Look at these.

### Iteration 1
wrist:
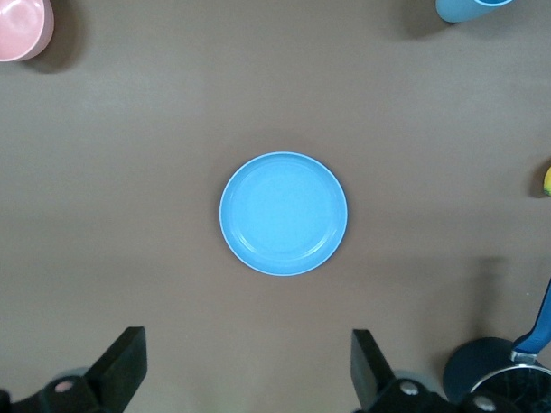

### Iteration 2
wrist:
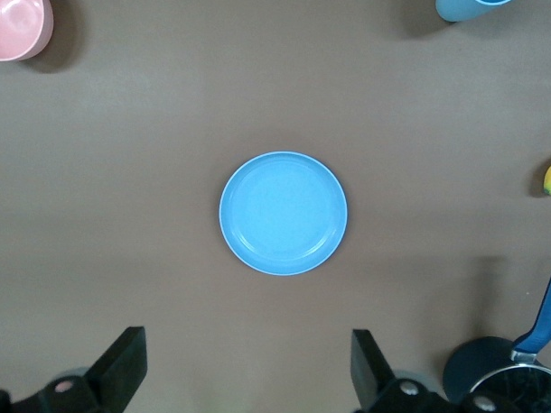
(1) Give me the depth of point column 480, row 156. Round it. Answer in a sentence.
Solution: The distance from the camera to point column 480, row 156 is 54 cm.
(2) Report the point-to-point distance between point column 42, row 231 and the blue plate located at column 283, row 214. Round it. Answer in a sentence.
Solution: The straight-line distance between point column 42, row 231 and the blue plate located at column 283, row 214 is 41 cm.
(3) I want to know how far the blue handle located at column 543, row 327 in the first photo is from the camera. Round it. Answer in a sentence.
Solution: From the lens, the blue handle located at column 543, row 327 in the first photo is about 50 cm away.
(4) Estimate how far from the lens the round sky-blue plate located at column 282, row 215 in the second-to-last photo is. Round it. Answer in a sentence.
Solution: From where the picture was taken, the round sky-blue plate located at column 282, row 215 in the second-to-last photo is about 56 cm away.
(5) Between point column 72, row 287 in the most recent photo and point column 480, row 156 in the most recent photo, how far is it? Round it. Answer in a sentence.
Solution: The vector from point column 480, row 156 in the most recent photo to point column 72, row 287 in the most recent photo has a length of 71 cm.
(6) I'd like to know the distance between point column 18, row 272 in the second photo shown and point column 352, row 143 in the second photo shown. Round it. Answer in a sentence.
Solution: A straight line from point column 18, row 272 in the second photo shown to point column 352, row 143 in the second photo shown would be 61 cm long.
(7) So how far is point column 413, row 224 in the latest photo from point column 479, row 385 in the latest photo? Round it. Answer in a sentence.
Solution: From point column 413, row 224 in the latest photo to point column 479, row 385 in the latest photo it is 27 cm.
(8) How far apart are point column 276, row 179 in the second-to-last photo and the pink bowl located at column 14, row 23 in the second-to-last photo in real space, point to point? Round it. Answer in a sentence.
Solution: The real-world distance between point column 276, row 179 in the second-to-last photo and the pink bowl located at column 14, row 23 in the second-to-last photo is approximately 45 cm.
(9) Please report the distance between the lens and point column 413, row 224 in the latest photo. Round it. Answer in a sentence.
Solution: Looking through the camera, point column 413, row 224 in the latest photo is about 56 cm away.
